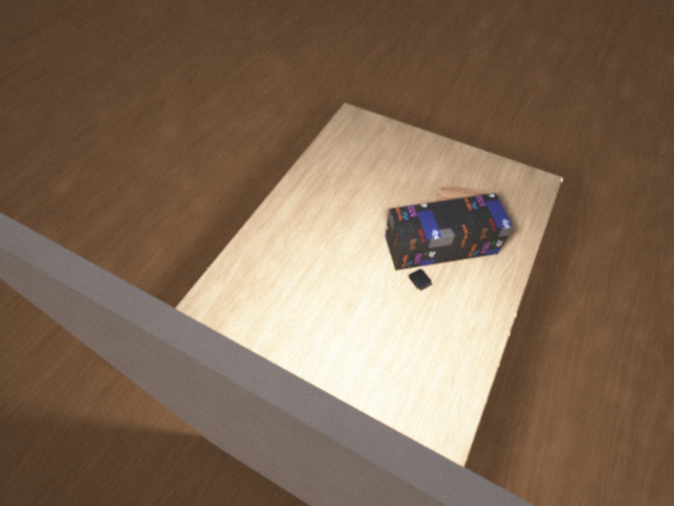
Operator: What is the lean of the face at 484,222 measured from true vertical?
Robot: 90 degrees
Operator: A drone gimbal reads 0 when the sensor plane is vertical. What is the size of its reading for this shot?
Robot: 56 degrees
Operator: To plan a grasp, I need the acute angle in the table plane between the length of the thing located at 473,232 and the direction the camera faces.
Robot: 80 degrees
